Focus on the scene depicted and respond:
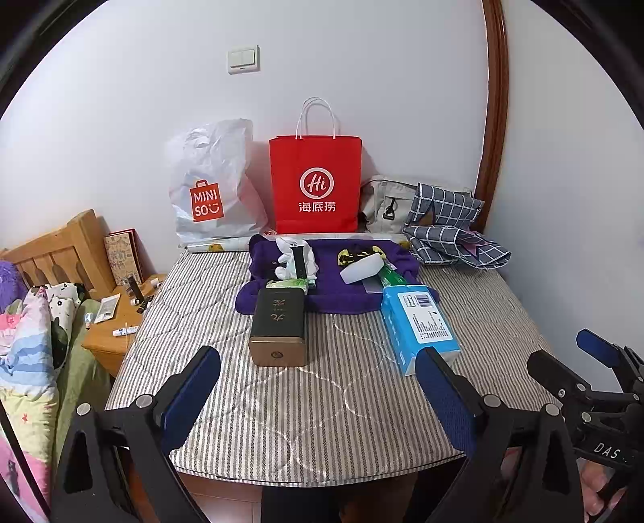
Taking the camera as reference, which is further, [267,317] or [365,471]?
[267,317]

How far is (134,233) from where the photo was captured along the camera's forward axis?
0.731m

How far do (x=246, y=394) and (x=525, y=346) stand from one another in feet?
1.826

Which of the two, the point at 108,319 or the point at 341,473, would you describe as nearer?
the point at 341,473

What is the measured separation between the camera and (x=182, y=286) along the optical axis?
516 mm

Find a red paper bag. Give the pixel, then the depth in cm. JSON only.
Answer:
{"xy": [316, 186], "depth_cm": 60.0}

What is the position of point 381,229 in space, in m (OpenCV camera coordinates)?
(0.180, -0.141, 0.680)

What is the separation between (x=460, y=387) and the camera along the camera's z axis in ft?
0.240

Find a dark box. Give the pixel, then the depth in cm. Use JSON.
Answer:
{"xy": [278, 326], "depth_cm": 35.3}

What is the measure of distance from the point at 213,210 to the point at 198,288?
0.195 meters

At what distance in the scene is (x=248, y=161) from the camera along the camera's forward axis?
21.56 inches

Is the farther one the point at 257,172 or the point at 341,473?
the point at 257,172

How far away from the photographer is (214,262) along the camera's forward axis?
59.2cm

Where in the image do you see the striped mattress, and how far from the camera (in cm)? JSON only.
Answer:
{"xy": [305, 402], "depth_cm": 32.3}

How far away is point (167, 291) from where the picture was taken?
0.499m

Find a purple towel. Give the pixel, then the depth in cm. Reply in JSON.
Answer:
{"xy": [342, 295], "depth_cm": 44.4}

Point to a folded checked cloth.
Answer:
(455,241)

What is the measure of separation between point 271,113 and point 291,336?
0.596 meters

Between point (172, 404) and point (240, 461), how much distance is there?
0.879 ft

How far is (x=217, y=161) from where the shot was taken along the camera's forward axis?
506mm

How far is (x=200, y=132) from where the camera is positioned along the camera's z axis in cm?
46.3

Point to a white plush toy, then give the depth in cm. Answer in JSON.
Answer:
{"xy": [288, 264], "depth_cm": 54.9}

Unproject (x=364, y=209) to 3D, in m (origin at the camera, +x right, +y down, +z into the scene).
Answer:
(0.132, -0.198, 0.673)
